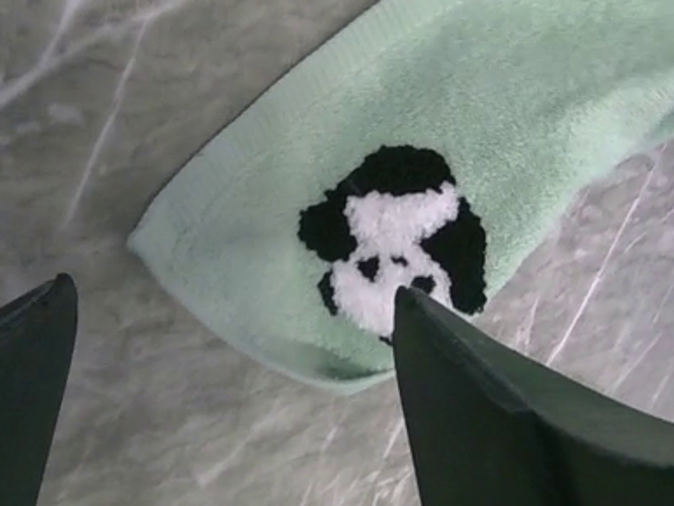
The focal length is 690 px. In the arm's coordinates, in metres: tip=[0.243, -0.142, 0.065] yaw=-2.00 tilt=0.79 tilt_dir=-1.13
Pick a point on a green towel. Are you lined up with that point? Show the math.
Green towel: pixel (423, 150)
Where the gripper would land if lowered vertically: (132, 227)
Offset right in the image ≈ 0.097 m
Offset up in the image ≈ 0.014 m
Image right, in the arm's axes = (cos(yaw), sin(yaw)) = (cos(-2.00), sin(-2.00)) = (-0.416, -0.909)
Image up, in the arm's axes = (-sin(yaw), cos(yaw)) = (0.909, -0.416)
Move = offset right · image right + offset up · image up = 0.097 · (-0.416, -0.909) + 0.014 · (0.909, -0.416) = (-0.028, -0.094) m
New position = tip + move = (0.243, -0.142) + (-0.028, -0.094) = (0.215, -0.236) m
Distance to move = √((-0.028)² + (-0.094)²) = 0.098 m
Lined up (within 0.02 m)? 0.098 ≥ 0.02, so no
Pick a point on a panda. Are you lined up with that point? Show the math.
Panda: pixel (395, 225)
Where the gripper would land if lowered vertically: (132, 227)
Offset right in the image ≈ 0.088 m
Offset up in the image ≈ -0.012 m
Image right, in the arm's axes = (cos(yaw), sin(yaw)) = (cos(-2.00), sin(-2.00)) = (-0.416, -0.909)
Image up, in the arm's axes = (-sin(yaw), cos(yaw)) = (0.909, -0.416)
Move = offset right · image right + offset up · image up = 0.088 · (-0.416, -0.909) + (-0.012) · (0.909, -0.416) = (-0.048, -0.075) m
New position = tip + move = (0.243, -0.142) + (-0.048, -0.075) = (0.195, -0.217) m
Distance to move = √((-0.048)² + (-0.075)²) = 0.089 m
Lined up (within 0.02 m)? 0.089 ≥ 0.02, so no
